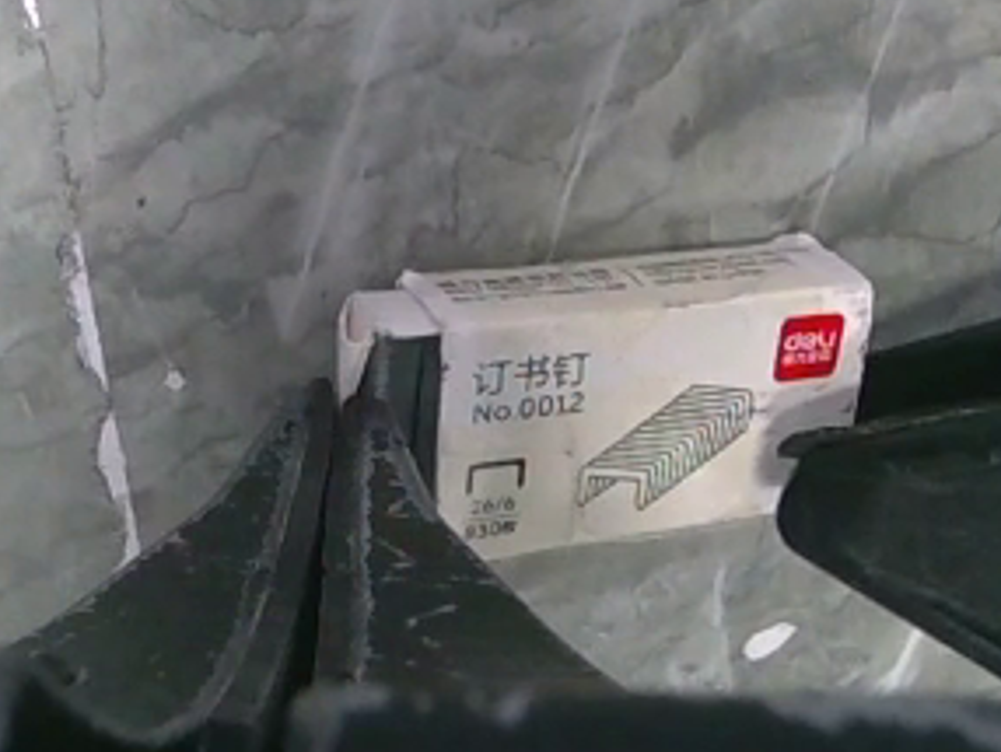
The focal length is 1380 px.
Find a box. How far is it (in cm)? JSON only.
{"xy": [624, 393], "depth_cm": 15.3}
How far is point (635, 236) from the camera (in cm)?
16.8
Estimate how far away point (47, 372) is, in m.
0.151
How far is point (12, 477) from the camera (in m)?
0.154
